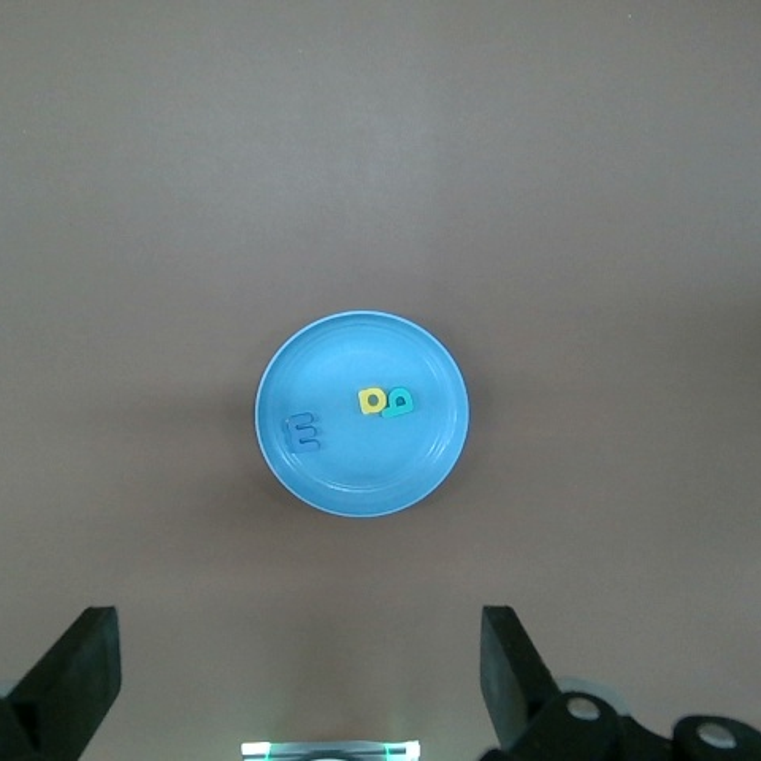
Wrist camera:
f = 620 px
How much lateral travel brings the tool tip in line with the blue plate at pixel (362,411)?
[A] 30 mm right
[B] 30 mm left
[A]
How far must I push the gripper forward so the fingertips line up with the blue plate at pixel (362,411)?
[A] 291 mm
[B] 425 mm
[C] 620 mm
[B]
